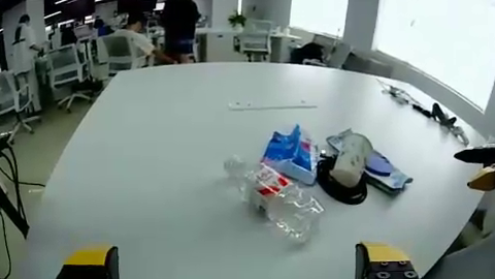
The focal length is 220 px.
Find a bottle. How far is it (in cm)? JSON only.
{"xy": [289, 206], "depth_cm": 27.7}
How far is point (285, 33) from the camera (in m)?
3.208
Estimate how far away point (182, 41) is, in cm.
237.5
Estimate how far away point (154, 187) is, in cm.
35.1
